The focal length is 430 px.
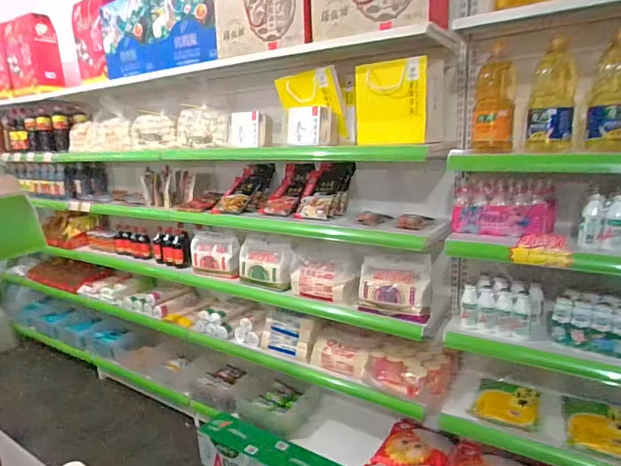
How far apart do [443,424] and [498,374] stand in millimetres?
293

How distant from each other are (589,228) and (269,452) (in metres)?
1.51

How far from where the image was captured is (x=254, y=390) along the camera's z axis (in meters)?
2.26

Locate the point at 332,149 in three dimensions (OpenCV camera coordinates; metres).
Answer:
(0.079, -0.297, 1.555)

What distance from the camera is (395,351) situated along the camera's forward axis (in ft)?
5.70

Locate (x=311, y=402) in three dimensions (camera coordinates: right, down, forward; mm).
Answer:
(6, 846, 2138)

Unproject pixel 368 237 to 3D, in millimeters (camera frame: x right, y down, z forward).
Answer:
(212, 18, 1588)

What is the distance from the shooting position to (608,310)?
110.1cm

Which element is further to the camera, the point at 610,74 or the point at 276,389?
the point at 276,389

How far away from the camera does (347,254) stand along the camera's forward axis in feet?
5.39

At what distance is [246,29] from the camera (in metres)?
1.61

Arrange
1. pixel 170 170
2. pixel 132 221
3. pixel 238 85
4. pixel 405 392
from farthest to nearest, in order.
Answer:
pixel 132 221 → pixel 170 170 → pixel 238 85 → pixel 405 392

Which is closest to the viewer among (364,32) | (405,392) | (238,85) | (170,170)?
(364,32)

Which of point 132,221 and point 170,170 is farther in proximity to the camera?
point 132,221

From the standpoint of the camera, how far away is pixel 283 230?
1.87 metres

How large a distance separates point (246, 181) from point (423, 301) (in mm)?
1054

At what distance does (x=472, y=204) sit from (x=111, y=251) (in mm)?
2126

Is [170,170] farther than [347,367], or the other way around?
[170,170]

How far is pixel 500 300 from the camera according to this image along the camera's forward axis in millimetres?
1311

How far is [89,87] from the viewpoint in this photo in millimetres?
2425

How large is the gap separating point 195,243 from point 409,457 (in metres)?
1.36

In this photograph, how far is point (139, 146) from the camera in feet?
7.35

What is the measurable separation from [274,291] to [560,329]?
1101mm
